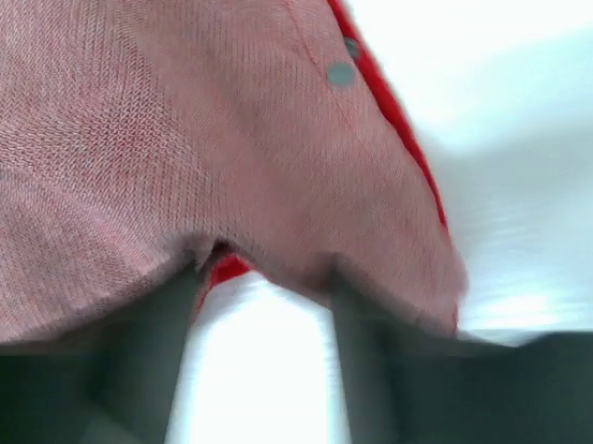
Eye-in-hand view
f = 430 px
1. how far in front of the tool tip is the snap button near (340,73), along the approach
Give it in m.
0.093 m
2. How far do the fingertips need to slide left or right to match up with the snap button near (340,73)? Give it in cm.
right by 3.5 cm
